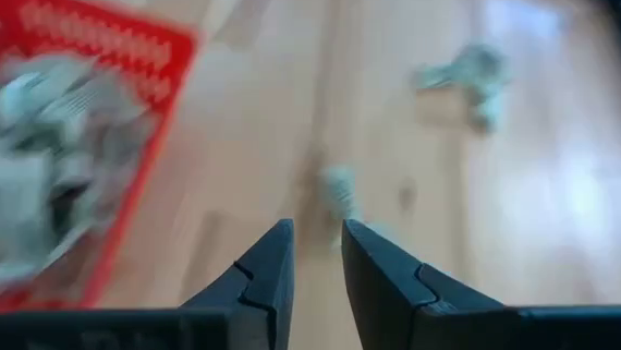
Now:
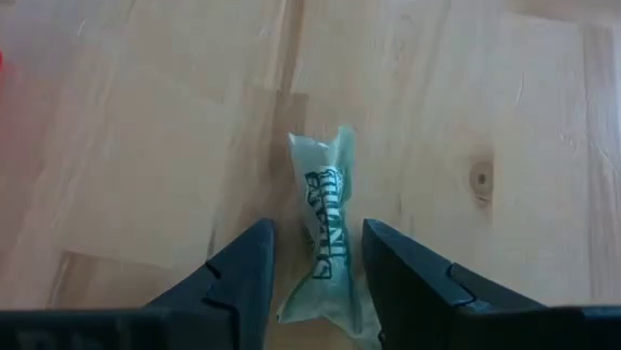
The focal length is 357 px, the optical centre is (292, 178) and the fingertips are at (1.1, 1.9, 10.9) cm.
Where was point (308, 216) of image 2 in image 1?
[334, 202]
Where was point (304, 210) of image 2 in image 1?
[331, 200]
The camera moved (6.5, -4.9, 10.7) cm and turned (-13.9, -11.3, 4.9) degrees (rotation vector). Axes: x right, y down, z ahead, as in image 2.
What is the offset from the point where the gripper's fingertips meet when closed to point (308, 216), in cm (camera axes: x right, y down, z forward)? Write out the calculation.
Same point in image 1: (334, 202)
Lens distortion: small
Corrected for the turn = (334, 202) rotated by (13.9, 11.3, -4.9) degrees = (408, 107)
Shift in y = 107 - 216 = -109 px
Pixels from centre = 107 - 178 = -71 px
Depth = (focal length * move down - pixels from centre * move ahead) / shift = (357 * (-4.9) - (-71) * 10.7) / (-109) = (-1749.3 - (-759.7)) / (-109) = -989.6 / (-109) = 9.1 cm
Right of the camera = (x - centre x) * depth / focal length = (308 - 292) * 9.1 / 357 = 0.4 cm
Down from the camera = (y - centre y) * depth / focal length = (216 - 178) * 9.1 / 357 = 1.0 cm
From the fingertips = (right, down, depth) - fingertips = (0.4, 1.0, 9.1) - (1.1, 1.9, 10.9) = (-0.7, -0.9, -1.8) cm
Between the fingers? maybe
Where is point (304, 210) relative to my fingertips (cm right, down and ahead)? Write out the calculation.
Same point in image 1: (331, 200)
Lens distortion: small
Corrected for the turn = (331, 200) rotated by (13.9, 11.3, -4.9) degrees = (404, 105)
Shift in y = 105 - 210 = -105 px
Pixels from centre = 105 - 178 = -73 px
Depth = (focal length * move down - pixels from centre * move ahead) / shift = (357 * (-4.9) - (-73) * 10.7) / (-105) = (-1749.3 - (-781.1)) / (-105) = -968.2 / (-105) = 9.2 cm
Right of the camera = (x - centre x) * depth / focal length = (304 - 292) * 9.2 / 357 = 0.3 cm
Down from the camera = (y - centre y) * depth / focal length = (210 - 178) * 9.2 / 357 = 0.8 cm
From the fingertips = (right, down, depth) - fingertips = (0.3, 0.8, 9.2) - (1.1, 1.9, 10.9) = (-0.8, -1.1, -1.7) cm
Between the fingers? maybe
